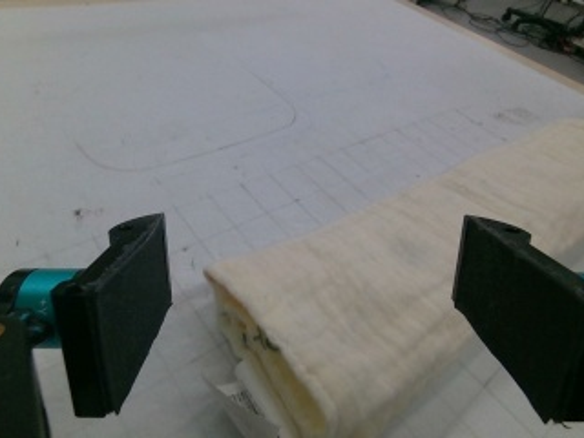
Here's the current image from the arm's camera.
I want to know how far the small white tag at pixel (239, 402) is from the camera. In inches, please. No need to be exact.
5
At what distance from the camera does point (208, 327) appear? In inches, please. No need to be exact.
6
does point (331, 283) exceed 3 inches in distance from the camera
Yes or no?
Yes
